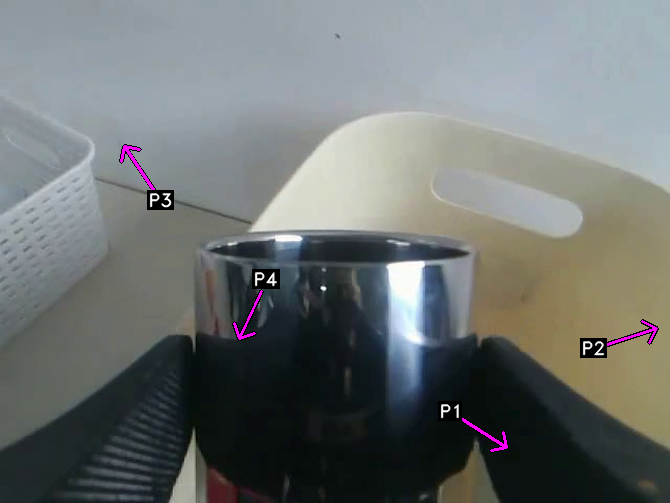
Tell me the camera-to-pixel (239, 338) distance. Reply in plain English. Estimated at 92 mm.
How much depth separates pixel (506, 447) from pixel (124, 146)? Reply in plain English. Estimated 270 mm.
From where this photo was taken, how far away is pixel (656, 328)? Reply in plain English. 229 mm, roughly.
